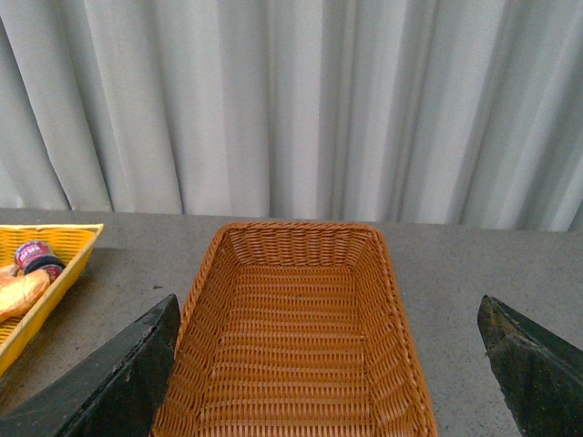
Taking depth into account, what's the distance between the basket @ (291, 345) and the point at (430, 171), in centimeters?
About 42.5 cm apart.
Taking depth into account, what's the distance between the point at (23, 334) and the point at (454, 218), in centimeters?
About 69.7 cm apart.
Taking depth into account, what's the distance between the point at (47, 62) and the point at (568, 386), in centimeters?
About 71.1 cm apart.
Taking depth into account, what's the distance between the point at (227, 145) and the point at (450, 311), in centimeters?
About 43.3 cm apart.
Distance of the point at (568, 386) from camera < 16 cm? Return a boolean.
true
What's the camera depth reading for the basket @ (291, 345), in centimeters?
Maybe 42.3 cm.
Is the point at (454, 218) nearer to the camera than the point at (47, 62), or the other way round?
The point at (47, 62) is nearer.
nearer the camera? the point at (227, 145) or the point at (450, 311)
Pretty sure it's the point at (450, 311).
